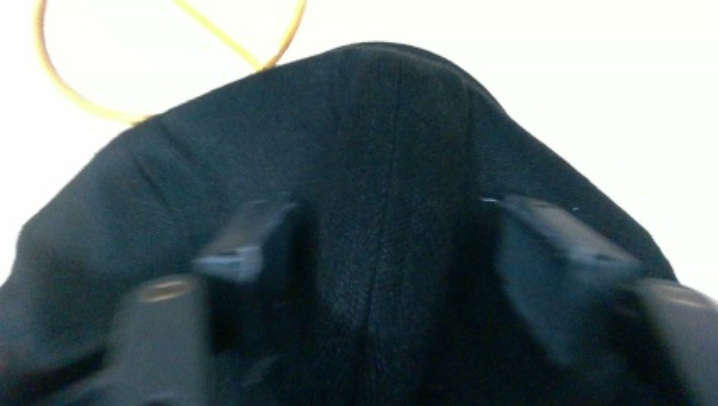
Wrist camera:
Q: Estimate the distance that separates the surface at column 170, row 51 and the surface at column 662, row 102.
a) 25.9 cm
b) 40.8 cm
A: a)
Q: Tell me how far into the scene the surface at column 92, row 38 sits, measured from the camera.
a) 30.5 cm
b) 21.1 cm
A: b)
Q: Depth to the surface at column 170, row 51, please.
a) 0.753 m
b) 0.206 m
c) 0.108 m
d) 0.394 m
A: b)
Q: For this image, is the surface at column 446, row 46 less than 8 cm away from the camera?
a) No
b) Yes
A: a)
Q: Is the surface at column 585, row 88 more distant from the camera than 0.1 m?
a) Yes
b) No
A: a)
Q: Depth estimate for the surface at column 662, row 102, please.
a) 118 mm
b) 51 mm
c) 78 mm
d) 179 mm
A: d)
